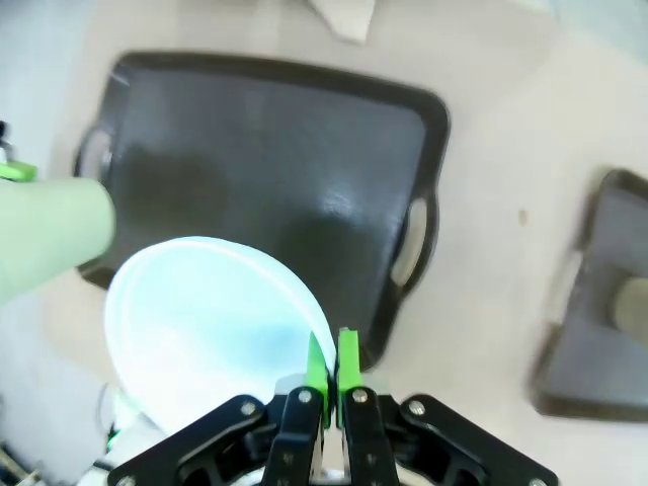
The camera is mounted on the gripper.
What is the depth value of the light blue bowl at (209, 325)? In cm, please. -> 16.6 cm
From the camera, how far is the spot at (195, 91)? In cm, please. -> 36.3 cm
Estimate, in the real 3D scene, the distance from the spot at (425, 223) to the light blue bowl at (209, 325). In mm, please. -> 228 mm
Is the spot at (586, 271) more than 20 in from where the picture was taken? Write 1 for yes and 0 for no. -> 0
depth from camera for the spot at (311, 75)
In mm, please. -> 331 mm
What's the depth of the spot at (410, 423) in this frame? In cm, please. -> 9.5 cm
